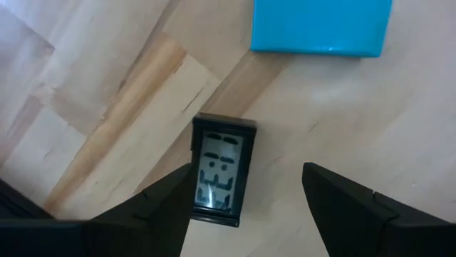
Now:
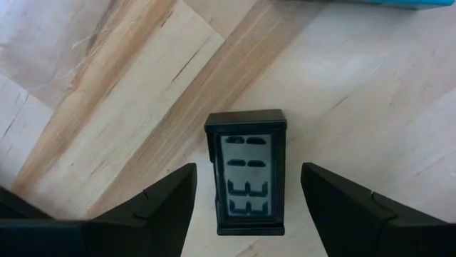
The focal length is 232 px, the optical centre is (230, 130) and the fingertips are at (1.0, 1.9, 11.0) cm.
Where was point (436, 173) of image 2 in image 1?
[401, 184]
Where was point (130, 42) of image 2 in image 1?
[150, 84]
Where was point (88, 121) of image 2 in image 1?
[113, 146]
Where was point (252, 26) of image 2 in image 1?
[241, 72]
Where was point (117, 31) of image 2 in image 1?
[141, 77]
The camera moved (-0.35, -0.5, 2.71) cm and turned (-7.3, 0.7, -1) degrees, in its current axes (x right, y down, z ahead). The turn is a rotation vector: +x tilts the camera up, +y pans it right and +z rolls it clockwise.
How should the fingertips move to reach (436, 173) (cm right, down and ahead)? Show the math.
Match in image 1: (401, 184)
Lens distortion: small
With the camera's turn undone = (401, 184) rotated by (7.3, -0.7, 1) degrees = (392, 156)
Disparity in x = 392 - 436 = -44 px
Pixels from centre = 392 - 230 = 162 px
Depth = (focal length · move right - pixels from centre · move ahead) / disparity = (232 · (-0.35) - 162 · 2.71) / (-44) = (-81.2 - 439.02) / (-44) = -520.22 / (-44) = 11.8 cm
Right of the camera ≈ 10.7 cm
Down from the camera ≈ 2.2 cm
From the fingertips = (right, down, depth) - fingertips = (10.7, 2.2, 11.8) - (1.0, 1.9, 11.0) = (9.7, 0.3, 0.8) cm
Would the fingertips close on that exact spot? no
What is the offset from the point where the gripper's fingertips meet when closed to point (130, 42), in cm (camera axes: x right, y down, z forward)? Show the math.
Match in image 1: (150, 84)
Lens distortion: small
With the camera's turn undone = (150, 84) rotated by (7.3, -0.7, 1) degrees = (145, 51)
Disparity in x = 145 - 130 = 15 px
Pixels from centre = 145 - 230 = -85 px
Depth = (focal length · move right - pixels from centre · move ahead) / disparity = (232 · (-0.35) - (-85) · 2.71) / 15 = (-81.2 - (-230.35)) / 15 = 149.15 / 15 = 9.9 cm
Right of the camera = (x - centre x) · depth / focal length = (130 - 230) · 9.9 / 232 = -4.3 cm
Down from the camera = (y - centre y) · depth / focal length = (42 - 130) · 9.9 / 232 = -3.8 cm
From the fingertips = (right, down, depth) - fingertips = (-4.3, -3.8, 9.9) - (1.0, 1.9, 11.0) = (-5.3, -5.7, -1.1) cm
Would the fingertips close on that exact spot? no
